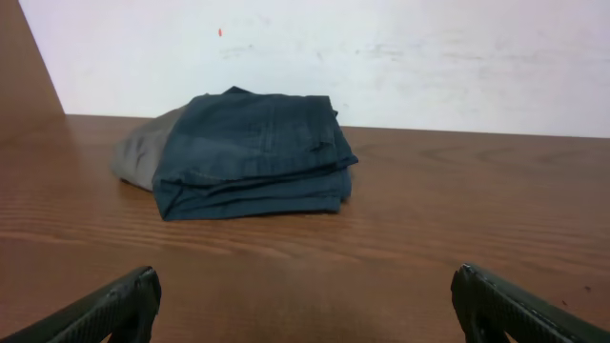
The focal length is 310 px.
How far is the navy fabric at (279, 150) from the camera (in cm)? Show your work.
Actual size ≈ 24.2 cm
Edge pixels: (162, 155), (350, 148)
Size in pixels = √((350 − 162)² + (155 − 148)²) = 188 px
Depth = focal length × actual size ÷ size in pixels = 310 × 24.2 ÷ 188 = 39.9 cm
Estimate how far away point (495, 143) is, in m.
0.565
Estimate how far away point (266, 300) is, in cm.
27.5
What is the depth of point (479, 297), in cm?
8.0
